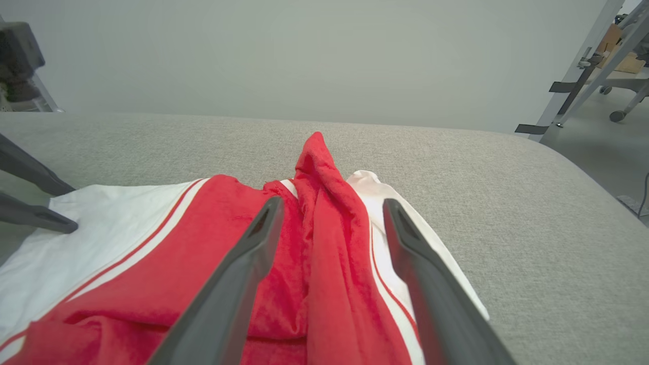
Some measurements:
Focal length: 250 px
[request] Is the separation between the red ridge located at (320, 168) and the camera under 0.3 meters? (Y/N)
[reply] Y
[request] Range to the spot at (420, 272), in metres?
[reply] roughly 0.071 meters
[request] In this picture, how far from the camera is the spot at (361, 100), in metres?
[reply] roughly 0.513 meters
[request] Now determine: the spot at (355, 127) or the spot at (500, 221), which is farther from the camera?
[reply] the spot at (355, 127)
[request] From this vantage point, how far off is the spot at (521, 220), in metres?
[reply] roughly 0.207 meters
